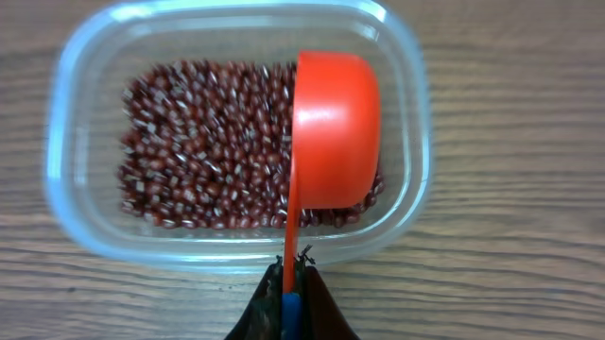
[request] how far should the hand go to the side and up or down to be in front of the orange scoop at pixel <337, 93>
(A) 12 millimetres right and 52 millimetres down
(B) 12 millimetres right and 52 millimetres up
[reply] B
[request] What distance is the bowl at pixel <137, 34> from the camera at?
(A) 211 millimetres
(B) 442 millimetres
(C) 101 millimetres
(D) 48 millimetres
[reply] A
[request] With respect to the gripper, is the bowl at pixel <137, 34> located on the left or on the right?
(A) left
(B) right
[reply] A
